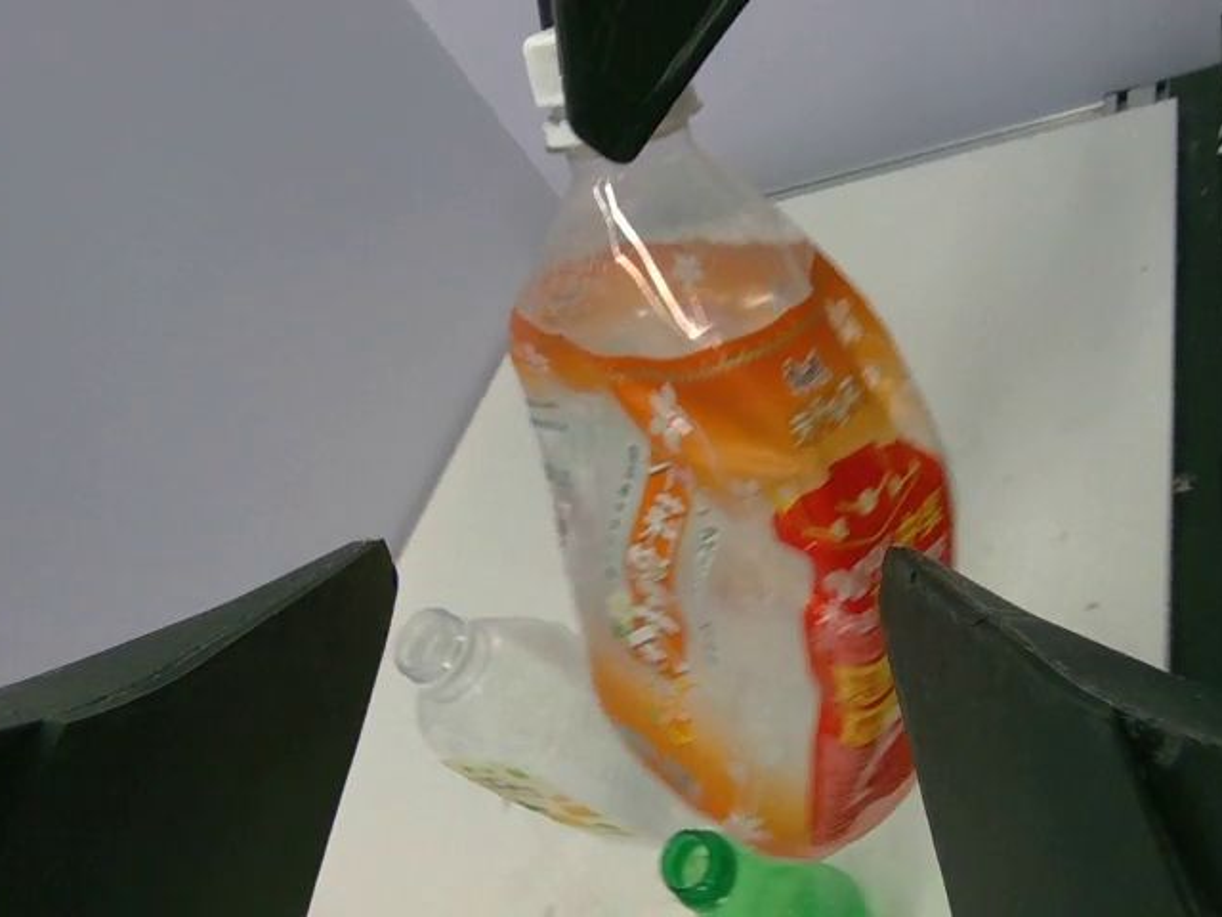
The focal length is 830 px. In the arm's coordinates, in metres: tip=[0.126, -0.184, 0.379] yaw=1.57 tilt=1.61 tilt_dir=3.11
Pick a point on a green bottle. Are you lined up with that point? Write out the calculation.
Green bottle: pixel (724, 879)
Spot straight below the gripper: (735, 667)
Error right in the picture ≈ -0.090 m
Error up in the picture ≈ 0.014 m (as if seen from straight overhead; perspective puts the point's pixel below the landing spot)
Picture right, in the arm's axes = (cos(yaw), sin(yaw)) = (cos(1.57), sin(1.57)) = (0.001, 1.000)
Picture up, in the arm's axes = (-sin(yaw), cos(yaw)) = (-1.000, 0.001)
Move = error right × picture right + error up × picture up = -0.090 × (0.001, 1.000) + 0.014 × (-1.000, 0.001) = (-0.014, -0.090) m
Goal = tip + move = (0.126, -0.184) + (-0.014, -0.090) = (0.112, -0.274) m
Distance to move = √((-0.014)² + (-0.090)²) = 0.091 m
Lined up (within 0.02 m)? 0.091 ≥ 0.02, so no
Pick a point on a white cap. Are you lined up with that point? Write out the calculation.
White cap: pixel (539, 48)
Spot straight below the gripper: (735, 667)
Error right in the picture ≈ 0.014 m (as if seen from straight overhead; perspective puts the point's pixel left of the landing spot)
Error up in the picture ≈ 0.072 m
Picture right, in the arm's axes = (cos(yaw), sin(yaw)) = (cos(1.57), sin(1.57)) = (0.001, 1.000)
Picture up, in the arm's axes = (-sin(yaw), cos(yaw)) = (-1.000, 0.001)
Move = error right × picture right + error up × picture up = 0.014 × (0.001, 1.000) + 0.072 × (-1.000, 0.001) = (-0.072, 0.014) m
Goal = tip + move = (0.126, -0.184) + (-0.072, 0.014) = (0.054, -0.170) m
Distance to move = √((-0.072)² + 0.014²) = 0.073 m
Lined up (within 0.02 m)? 0.073 ≥ 0.02, so no
